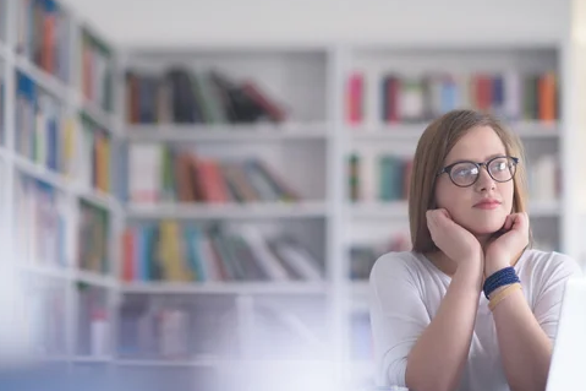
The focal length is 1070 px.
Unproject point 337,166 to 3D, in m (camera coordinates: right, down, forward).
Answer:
(0.21, -0.14, 5.06)

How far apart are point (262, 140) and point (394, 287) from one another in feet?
12.2

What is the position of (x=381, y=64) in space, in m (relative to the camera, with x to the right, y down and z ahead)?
(0.44, -0.66, 5.38)

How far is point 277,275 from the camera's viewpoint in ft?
16.7

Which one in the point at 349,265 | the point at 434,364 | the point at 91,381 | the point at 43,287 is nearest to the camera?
the point at 91,381

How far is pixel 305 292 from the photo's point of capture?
511cm

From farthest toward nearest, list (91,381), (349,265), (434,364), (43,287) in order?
(349,265), (43,287), (434,364), (91,381)

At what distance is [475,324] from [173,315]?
11.7 ft

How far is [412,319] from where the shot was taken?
63.9 inches

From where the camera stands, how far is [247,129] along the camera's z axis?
5.15 m

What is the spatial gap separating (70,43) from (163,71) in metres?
0.89

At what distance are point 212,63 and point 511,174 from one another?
3927 mm

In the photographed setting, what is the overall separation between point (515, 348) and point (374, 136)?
3764 millimetres

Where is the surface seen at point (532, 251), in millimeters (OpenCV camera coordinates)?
(387, 91, 1725)

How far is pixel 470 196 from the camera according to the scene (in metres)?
1.59

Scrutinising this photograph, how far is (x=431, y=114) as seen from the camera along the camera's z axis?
5.10 meters

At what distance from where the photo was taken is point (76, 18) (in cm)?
463

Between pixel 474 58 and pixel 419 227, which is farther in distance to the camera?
pixel 474 58

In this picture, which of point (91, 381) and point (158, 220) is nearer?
point (91, 381)

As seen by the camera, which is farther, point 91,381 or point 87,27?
point 87,27

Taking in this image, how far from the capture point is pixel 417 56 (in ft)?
17.5

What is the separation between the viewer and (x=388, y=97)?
513 cm

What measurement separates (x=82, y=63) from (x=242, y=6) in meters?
1.12
